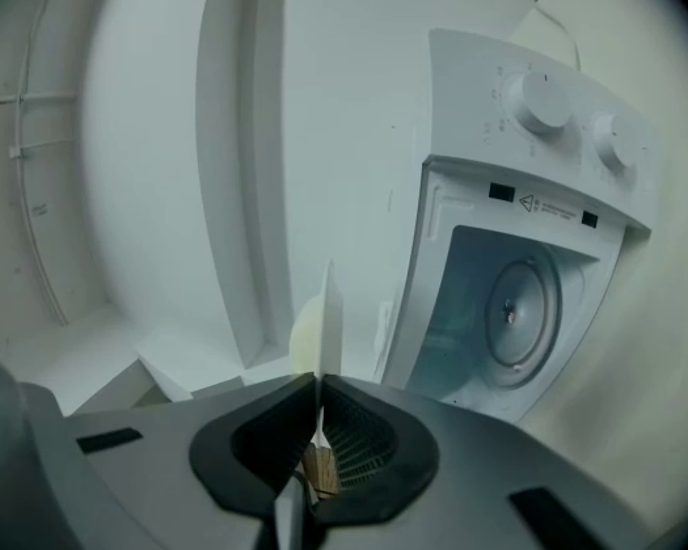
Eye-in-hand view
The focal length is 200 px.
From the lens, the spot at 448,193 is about 0.144 m away.
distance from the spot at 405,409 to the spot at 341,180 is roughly 0.509 m
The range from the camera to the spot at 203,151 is 0.384 m.
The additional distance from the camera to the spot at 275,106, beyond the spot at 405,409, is 0.366 m.
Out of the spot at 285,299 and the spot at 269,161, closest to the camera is the spot at 269,161.
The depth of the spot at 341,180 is 0.481 m.
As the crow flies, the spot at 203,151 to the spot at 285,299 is 0.519 m.
